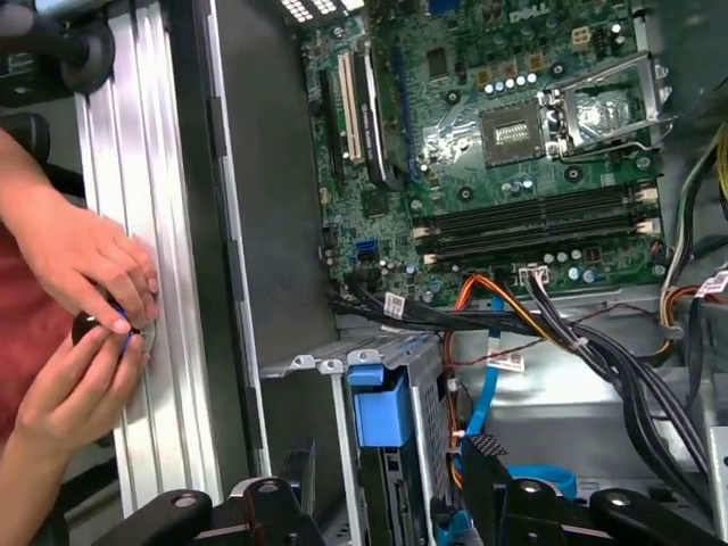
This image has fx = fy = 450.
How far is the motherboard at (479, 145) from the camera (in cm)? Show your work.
Physical span ≈ 24.3 cm
Endpoints: (316, 161), (649, 129)
Span in pixels = √((649 − 316)² + (161 − 129)²) = 335 px
Depth = focal length × physical span / span in pixels = 450 × 24.3 / 335 = 32.6 cm
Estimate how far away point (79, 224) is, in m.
0.460
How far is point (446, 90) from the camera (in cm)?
34.6
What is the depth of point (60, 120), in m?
1.482
